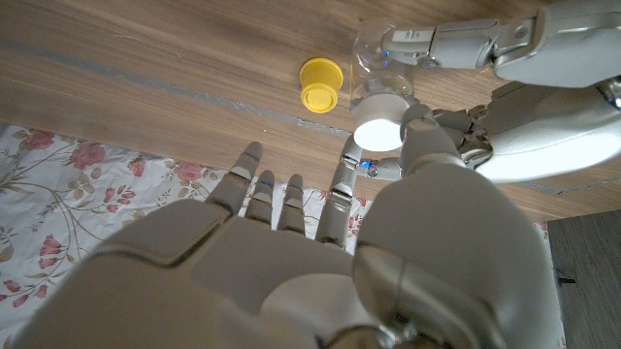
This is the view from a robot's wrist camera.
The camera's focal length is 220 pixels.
the surface at (x=214, y=51) vs the surface at (x=375, y=48) closest: the surface at (x=375, y=48)
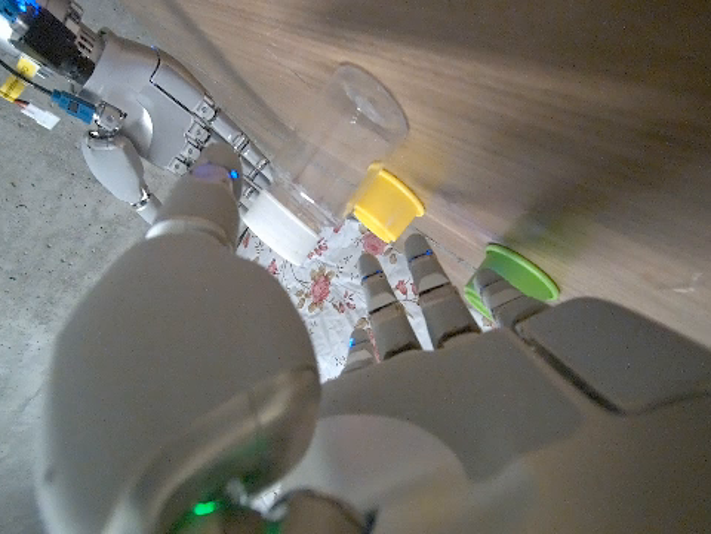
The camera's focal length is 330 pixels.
the surface at (x=271, y=63) vs the surface at (x=668, y=54) closest: the surface at (x=668, y=54)
